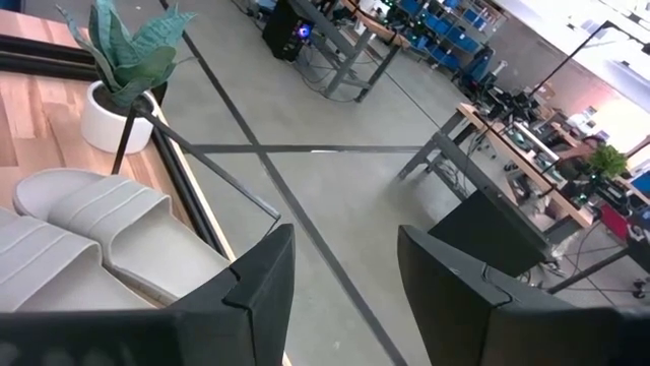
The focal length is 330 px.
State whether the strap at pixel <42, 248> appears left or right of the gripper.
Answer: Left
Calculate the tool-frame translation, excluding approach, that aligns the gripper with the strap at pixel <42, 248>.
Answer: 25.6 centimetres to the left / 10.0 centimetres down
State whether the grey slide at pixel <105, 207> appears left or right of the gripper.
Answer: Left
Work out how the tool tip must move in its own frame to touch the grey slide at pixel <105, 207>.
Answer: 23.9 centimetres to the left / 9.2 centimetres down / 21.6 centimetres forward
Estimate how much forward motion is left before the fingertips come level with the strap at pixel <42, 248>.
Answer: 15.1 centimetres
